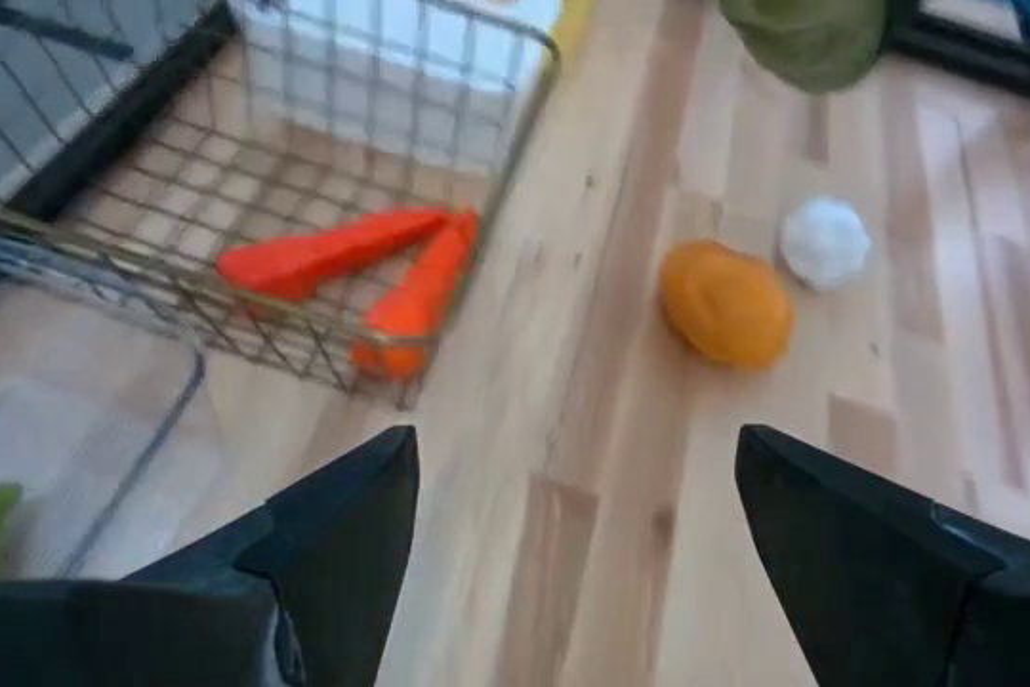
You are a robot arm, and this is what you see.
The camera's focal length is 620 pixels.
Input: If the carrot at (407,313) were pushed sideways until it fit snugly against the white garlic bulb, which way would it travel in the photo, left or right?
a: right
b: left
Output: a
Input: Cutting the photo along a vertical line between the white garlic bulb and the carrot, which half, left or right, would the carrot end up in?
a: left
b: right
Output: a
